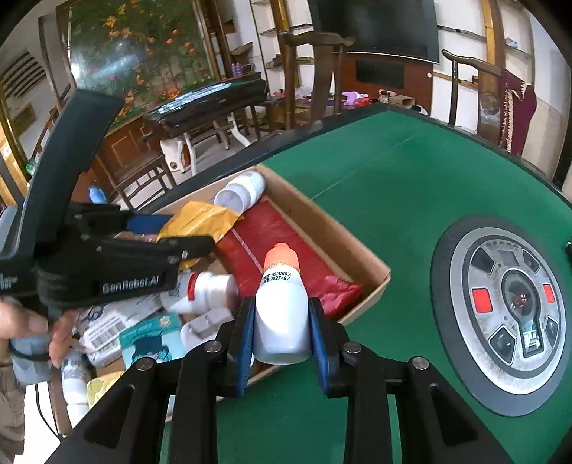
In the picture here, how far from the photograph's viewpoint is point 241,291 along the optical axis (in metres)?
0.155

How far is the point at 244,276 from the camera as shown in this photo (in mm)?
162

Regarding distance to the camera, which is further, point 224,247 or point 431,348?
point 224,247

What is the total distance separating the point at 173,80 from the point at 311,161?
9.829 ft

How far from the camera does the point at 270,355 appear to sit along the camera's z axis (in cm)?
8.9

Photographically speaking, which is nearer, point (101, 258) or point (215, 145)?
point (101, 258)

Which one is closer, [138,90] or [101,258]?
[101,258]

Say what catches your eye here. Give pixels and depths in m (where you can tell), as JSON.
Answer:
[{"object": "orange cap", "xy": [282, 257], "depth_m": 0.128}, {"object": "white bottle", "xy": [207, 289], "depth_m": 0.151}, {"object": "round control panel", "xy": [509, 306]}, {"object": "packet", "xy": [196, 221], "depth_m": 0.178}]

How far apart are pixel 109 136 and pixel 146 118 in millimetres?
969

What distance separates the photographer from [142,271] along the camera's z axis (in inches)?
3.89

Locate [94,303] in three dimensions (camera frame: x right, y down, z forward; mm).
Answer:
(-90, 33, 75)

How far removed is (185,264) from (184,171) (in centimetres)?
228.4

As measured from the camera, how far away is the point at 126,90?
1.809m

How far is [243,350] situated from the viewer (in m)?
0.076

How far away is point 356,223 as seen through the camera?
0.230 m

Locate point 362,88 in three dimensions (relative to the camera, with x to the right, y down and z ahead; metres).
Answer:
(0.794, -1.493, 1.927)

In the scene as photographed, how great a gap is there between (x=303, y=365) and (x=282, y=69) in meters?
3.096

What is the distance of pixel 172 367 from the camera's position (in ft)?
0.220
